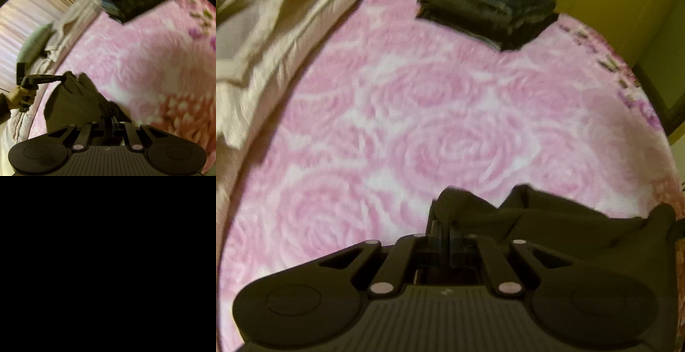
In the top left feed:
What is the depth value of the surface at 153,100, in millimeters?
186 millimeters
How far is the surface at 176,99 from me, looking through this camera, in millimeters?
156 millimeters
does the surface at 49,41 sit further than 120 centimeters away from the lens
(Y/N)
N
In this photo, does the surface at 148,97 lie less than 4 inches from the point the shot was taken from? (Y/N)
N
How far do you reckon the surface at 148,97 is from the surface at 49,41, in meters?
0.663 meters
